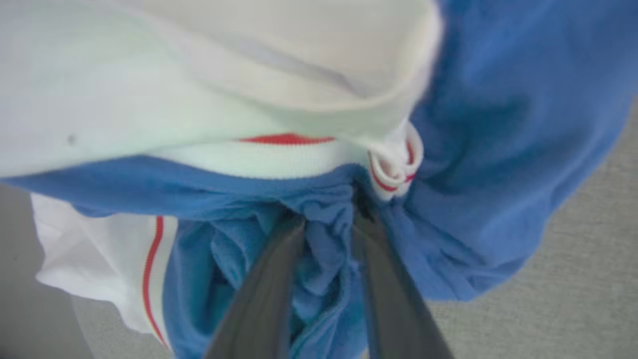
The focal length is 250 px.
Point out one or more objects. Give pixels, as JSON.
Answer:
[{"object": "garment", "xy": [498, 150]}]

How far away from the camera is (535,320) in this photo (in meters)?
0.089

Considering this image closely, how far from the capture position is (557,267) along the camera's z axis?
0.271 feet

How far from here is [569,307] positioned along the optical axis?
0.085 m

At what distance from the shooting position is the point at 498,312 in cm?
9.1

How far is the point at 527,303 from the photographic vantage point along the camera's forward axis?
0.088 meters

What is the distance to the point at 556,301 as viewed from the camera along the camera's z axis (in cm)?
8.6
